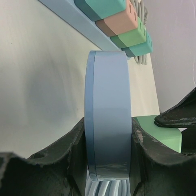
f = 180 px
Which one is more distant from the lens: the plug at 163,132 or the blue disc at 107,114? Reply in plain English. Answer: Between the plug at 163,132 and the blue disc at 107,114, the object deeper in the scene is the plug.
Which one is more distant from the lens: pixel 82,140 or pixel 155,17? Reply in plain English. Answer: Between pixel 82,140 and pixel 155,17, the object deeper in the scene is pixel 155,17.
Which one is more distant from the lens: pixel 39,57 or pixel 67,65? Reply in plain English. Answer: Between pixel 39,57 and pixel 67,65, the object deeper in the scene is pixel 67,65.
